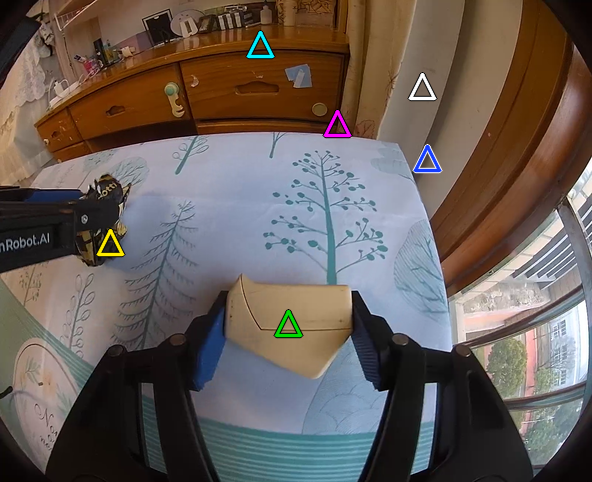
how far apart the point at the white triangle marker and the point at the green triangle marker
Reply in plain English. The vector from the point at the white triangle marker to the point at the green triangle marker has a length of 314 millimeters.
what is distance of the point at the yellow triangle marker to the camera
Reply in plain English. The z-distance from the camera to the point at the yellow triangle marker is 119 millimeters.
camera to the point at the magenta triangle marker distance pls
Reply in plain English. In this image, the depth of the point at the magenta triangle marker is roughly 413 millimeters.
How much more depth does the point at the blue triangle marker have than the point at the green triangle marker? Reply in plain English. The depth gap between the point at the green triangle marker and the farther point at the blue triangle marker is 245 millimeters.
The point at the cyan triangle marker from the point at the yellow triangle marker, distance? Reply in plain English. A string stretched from the point at the cyan triangle marker to the point at the yellow triangle marker would measure 382 millimeters.
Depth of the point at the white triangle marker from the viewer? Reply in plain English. The z-distance from the camera to the point at the white triangle marker is 215 millimeters.
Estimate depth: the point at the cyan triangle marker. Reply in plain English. The depth at the point at the cyan triangle marker is 281 millimeters.
